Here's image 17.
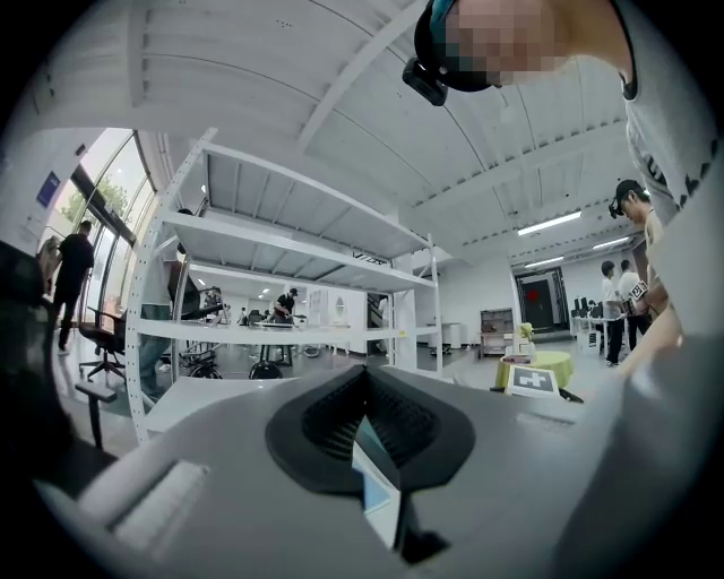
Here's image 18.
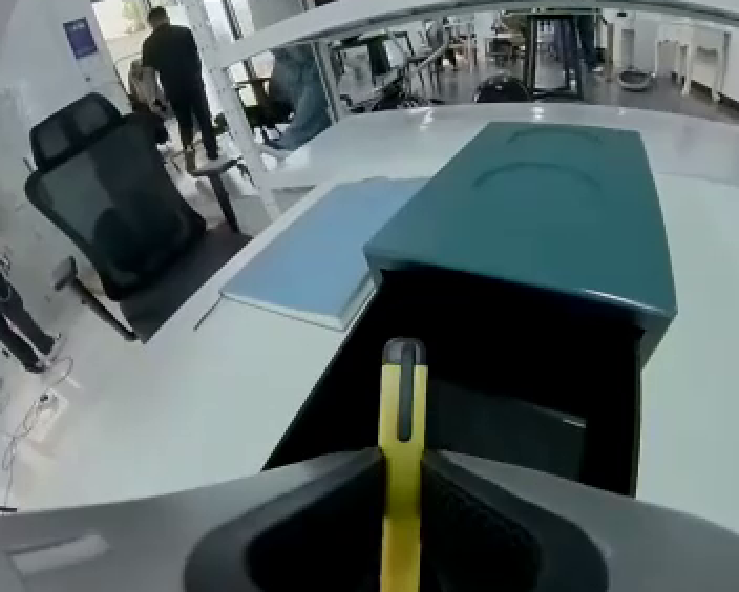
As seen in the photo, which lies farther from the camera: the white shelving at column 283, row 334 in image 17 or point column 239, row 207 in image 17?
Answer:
point column 239, row 207 in image 17
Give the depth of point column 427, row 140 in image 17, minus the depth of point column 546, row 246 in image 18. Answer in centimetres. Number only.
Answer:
125
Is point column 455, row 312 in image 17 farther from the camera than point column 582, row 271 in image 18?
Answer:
Yes
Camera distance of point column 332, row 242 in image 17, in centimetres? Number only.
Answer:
157
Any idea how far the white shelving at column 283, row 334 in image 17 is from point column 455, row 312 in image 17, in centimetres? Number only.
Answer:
478
